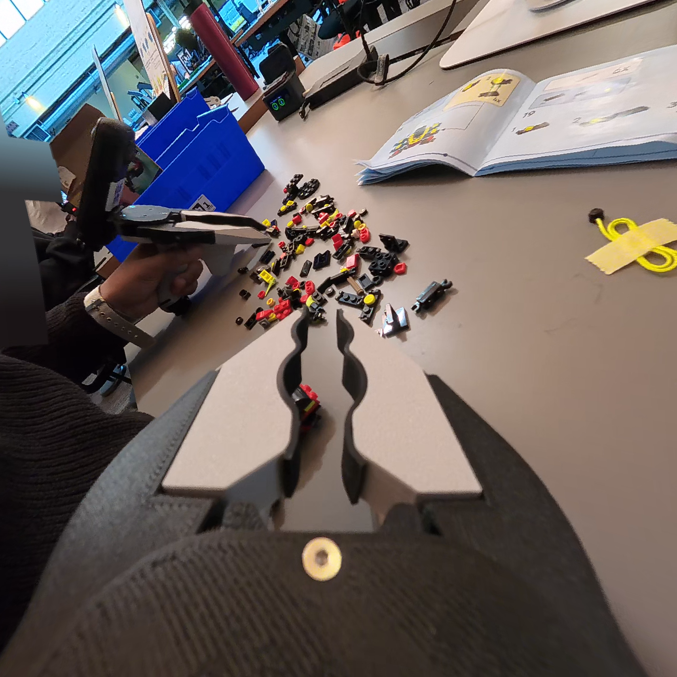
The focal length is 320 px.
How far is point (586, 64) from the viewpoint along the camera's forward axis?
0.249 m

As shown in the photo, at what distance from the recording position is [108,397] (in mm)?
2058

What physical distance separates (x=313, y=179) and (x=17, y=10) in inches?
271.02

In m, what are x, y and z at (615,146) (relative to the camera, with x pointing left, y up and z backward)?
(-0.151, 0.105, -0.182)

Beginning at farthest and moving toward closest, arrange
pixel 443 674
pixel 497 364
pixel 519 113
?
pixel 519 113
pixel 497 364
pixel 443 674

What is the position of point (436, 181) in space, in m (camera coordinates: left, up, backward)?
(-0.081, 0.132, -0.271)

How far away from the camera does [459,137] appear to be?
257 mm

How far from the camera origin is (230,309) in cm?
34.3

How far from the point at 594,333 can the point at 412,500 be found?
0.442 feet

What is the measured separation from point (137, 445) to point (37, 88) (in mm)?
6910

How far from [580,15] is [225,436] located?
0.428 meters

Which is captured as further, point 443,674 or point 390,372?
point 390,372

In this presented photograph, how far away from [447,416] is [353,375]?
0.033 m

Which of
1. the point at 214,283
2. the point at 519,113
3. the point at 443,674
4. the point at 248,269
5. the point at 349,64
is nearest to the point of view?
the point at 443,674

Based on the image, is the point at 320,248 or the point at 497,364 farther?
the point at 320,248

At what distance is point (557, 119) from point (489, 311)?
156 mm

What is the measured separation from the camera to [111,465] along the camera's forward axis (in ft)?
0.217

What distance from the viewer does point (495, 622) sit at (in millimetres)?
45

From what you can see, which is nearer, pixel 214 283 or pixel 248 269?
pixel 248 269

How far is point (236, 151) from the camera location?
0.505 metres

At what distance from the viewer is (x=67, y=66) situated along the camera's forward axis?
432.4 cm

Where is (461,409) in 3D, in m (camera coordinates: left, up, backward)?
(-0.031, -0.018, -0.084)

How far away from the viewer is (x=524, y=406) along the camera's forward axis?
0.481 ft
